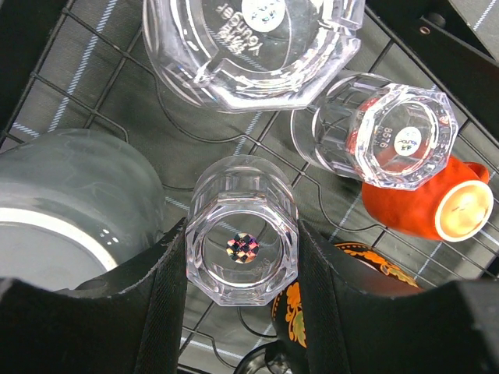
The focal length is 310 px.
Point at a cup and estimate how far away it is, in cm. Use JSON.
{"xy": [378, 132], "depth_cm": 13.3}
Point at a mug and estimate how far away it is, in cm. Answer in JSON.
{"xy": [451, 206], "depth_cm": 17.0}
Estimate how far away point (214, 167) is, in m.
0.168
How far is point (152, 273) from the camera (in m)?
0.085
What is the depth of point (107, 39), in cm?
17.7
